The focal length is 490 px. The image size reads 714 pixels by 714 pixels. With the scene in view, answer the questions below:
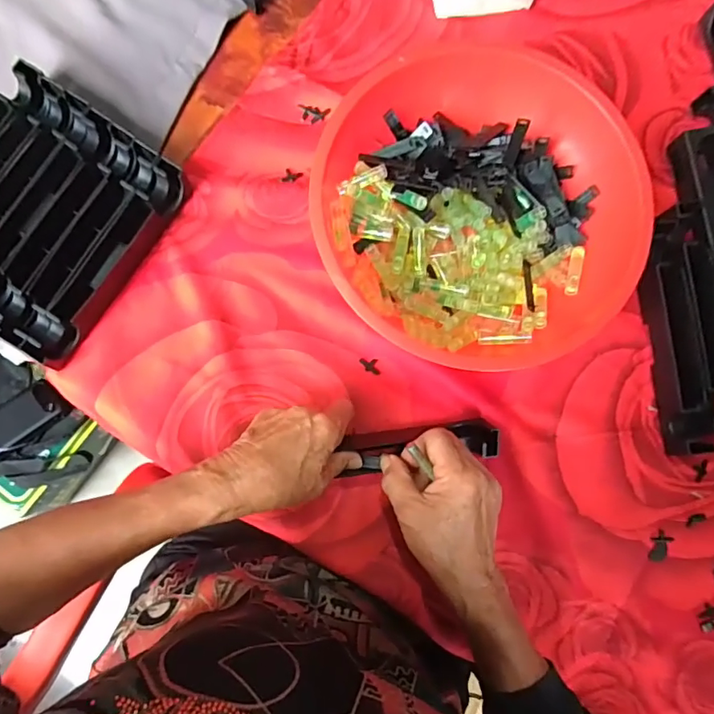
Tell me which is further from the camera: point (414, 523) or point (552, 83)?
point (552, 83)

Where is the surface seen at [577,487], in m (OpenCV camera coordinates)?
(0.186, 0.117, 0.424)

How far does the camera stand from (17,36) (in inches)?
18.83

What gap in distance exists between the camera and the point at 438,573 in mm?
315

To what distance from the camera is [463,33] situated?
52.0 cm

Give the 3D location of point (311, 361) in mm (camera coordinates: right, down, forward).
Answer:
(-41, 9, 428)

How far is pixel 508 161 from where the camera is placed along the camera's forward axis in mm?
443

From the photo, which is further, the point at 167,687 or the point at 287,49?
the point at 287,49

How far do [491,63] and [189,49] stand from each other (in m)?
0.27

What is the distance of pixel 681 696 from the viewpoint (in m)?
0.40

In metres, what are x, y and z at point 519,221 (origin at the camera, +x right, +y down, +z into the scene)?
(0.132, -0.105, 0.444)

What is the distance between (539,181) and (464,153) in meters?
0.07

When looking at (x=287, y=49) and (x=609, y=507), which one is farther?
(x=287, y=49)

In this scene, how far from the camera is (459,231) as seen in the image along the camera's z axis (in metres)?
0.45

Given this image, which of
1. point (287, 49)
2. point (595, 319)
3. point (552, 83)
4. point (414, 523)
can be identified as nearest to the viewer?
point (414, 523)

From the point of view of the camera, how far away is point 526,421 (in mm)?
434

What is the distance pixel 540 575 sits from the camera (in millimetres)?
407

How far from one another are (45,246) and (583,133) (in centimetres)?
44.5

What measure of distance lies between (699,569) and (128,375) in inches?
20.55

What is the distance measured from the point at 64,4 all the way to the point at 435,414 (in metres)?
0.51

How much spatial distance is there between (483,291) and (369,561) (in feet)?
0.80

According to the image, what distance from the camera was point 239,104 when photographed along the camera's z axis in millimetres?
479

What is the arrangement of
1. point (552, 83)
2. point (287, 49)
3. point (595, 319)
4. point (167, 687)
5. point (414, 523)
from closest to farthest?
point (167, 687) → point (414, 523) → point (595, 319) → point (552, 83) → point (287, 49)
